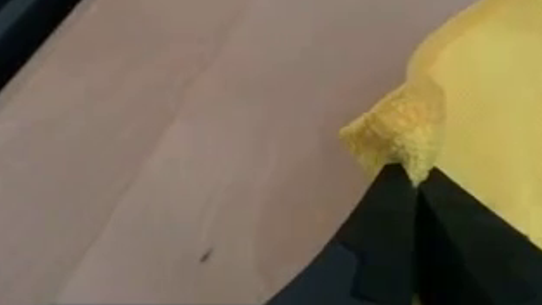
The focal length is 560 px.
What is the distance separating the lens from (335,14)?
189mm

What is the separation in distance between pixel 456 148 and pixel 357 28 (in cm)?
5.4

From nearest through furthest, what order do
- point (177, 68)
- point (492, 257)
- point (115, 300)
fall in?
point (492, 257), point (115, 300), point (177, 68)

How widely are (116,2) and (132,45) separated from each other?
1.8 centimetres

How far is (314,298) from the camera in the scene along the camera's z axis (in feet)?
0.204

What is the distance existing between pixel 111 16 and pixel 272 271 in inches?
3.79

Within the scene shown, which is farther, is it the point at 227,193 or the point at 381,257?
the point at 227,193

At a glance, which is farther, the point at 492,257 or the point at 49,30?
the point at 49,30

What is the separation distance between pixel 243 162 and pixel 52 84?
6.1cm

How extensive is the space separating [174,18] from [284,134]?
55 millimetres

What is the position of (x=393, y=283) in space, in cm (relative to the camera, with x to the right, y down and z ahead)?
(1.4, 1.5, 6.4)

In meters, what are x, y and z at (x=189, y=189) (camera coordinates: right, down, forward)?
(-0.022, 0.010, 0.162)

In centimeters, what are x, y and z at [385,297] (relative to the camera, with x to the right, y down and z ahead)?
(1.3, 1.6, 6.1)

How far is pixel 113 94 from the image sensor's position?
0.572ft

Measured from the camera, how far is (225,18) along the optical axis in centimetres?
18.7

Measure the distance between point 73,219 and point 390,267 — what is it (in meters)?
0.111

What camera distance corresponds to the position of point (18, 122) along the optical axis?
170 millimetres

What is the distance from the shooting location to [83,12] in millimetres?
187

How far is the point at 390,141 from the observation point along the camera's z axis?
0.116m

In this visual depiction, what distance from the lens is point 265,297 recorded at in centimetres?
15.0

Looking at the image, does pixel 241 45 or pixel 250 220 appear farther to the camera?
pixel 241 45

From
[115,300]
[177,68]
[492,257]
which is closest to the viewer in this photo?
[492,257]

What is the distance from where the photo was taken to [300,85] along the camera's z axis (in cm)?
17.7
